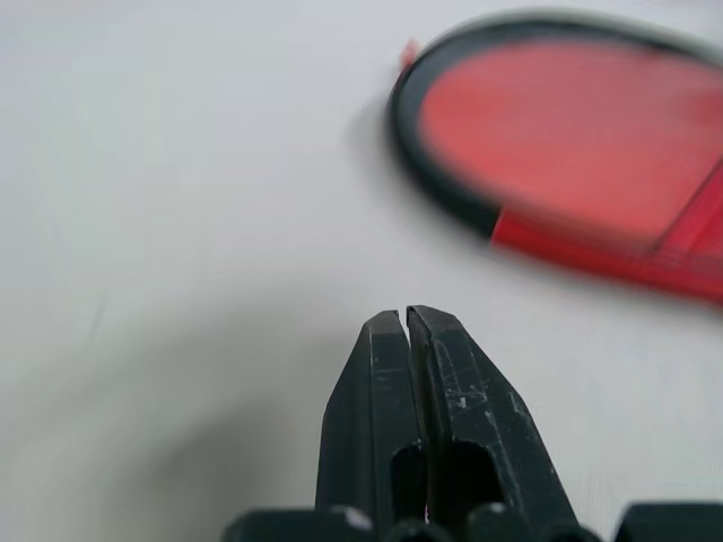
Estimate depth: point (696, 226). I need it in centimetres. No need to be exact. About 16 cm from the camera.
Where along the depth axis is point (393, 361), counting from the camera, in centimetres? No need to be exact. 7 cm from the camera.
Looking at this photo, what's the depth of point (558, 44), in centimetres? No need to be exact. That's 23 cm.
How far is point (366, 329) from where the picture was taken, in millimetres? It's about 85 mm away.
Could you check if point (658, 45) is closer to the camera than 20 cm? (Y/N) N
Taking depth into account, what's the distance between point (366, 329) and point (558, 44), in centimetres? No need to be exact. Approximately 22 cm.
